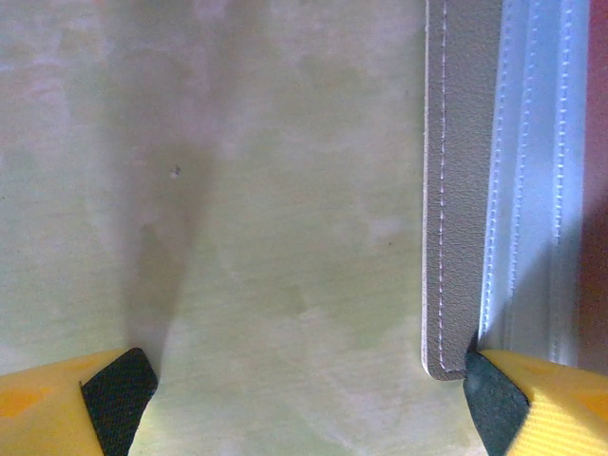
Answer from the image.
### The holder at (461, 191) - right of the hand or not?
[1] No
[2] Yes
[2]

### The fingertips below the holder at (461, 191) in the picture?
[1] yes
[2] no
[1]

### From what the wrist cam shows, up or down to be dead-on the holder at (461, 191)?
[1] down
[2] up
[2]

